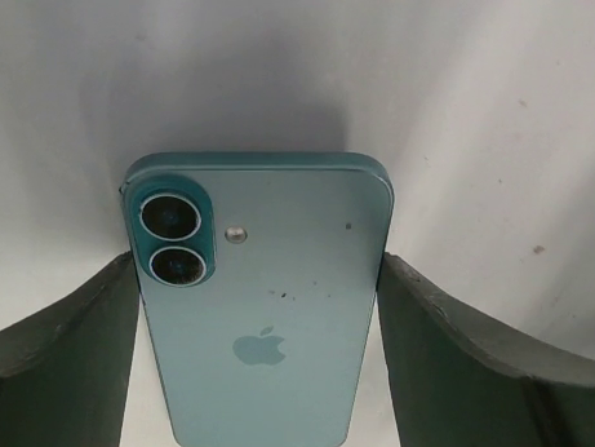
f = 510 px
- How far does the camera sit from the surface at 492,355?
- approximately 7.7 centimeters
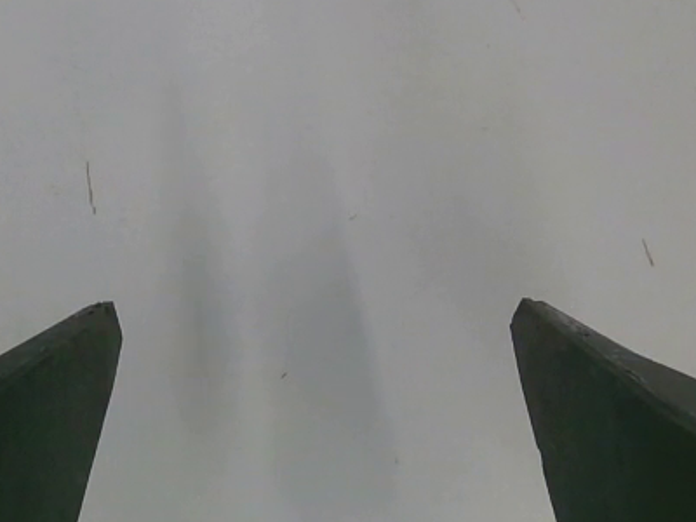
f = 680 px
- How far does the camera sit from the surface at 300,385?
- approximately 27.7 centimeters
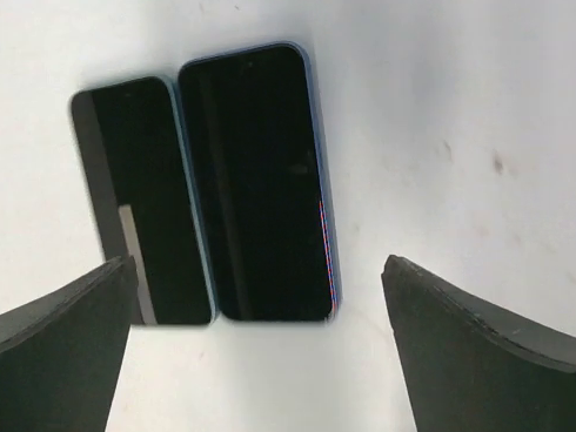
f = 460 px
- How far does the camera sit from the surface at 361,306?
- approximately 24.3 centimeters
